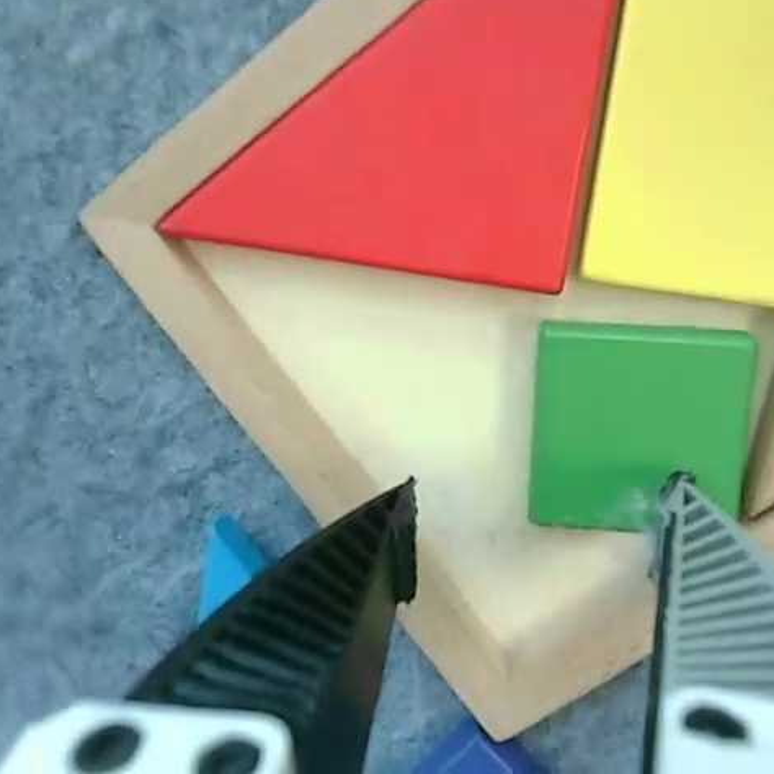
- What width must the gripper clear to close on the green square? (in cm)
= 3
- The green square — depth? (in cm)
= 12
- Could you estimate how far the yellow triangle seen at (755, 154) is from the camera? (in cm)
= 11
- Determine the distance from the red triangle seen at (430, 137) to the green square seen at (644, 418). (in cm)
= 6
